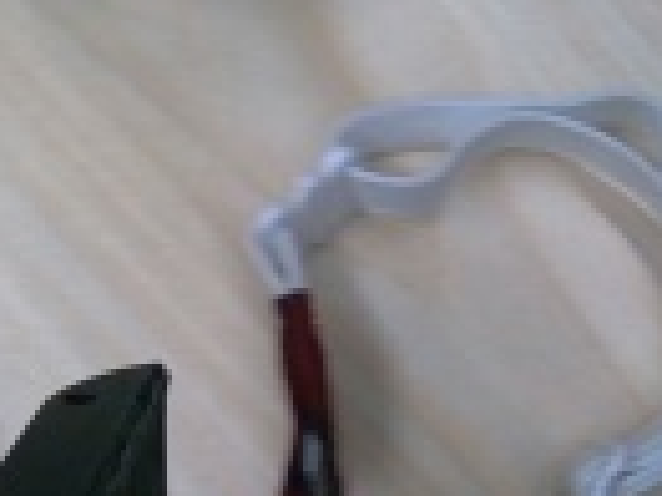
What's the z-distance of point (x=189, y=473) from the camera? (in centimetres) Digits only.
16.1
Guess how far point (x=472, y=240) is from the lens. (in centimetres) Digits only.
16.5
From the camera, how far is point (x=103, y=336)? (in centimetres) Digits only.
16.5
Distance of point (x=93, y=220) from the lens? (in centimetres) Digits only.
16.9
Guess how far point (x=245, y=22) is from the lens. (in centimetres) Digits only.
17.3
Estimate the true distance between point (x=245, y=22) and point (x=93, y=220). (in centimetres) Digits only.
3.8
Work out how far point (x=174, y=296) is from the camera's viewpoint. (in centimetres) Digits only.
16.6
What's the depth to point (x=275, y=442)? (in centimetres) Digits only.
16.1
